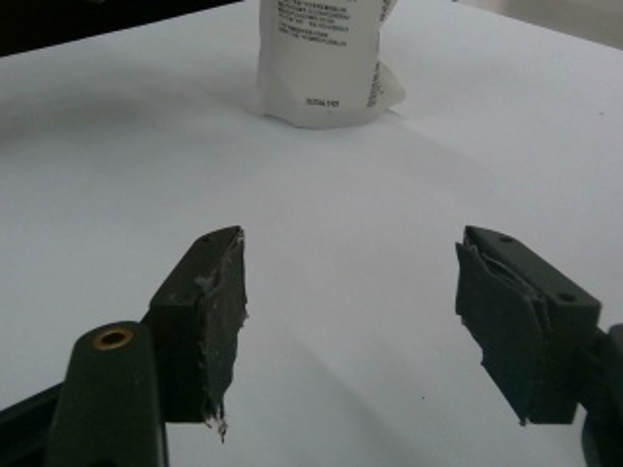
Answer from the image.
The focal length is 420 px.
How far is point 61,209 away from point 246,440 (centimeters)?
15.4 centimeters
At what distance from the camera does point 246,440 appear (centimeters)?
13.7 centimeters
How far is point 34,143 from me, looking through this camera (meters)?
0.256 meters
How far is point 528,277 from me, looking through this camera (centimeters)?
7.5 centimeters
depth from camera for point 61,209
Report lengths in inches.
8.5 inches
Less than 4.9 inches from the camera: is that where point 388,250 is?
no
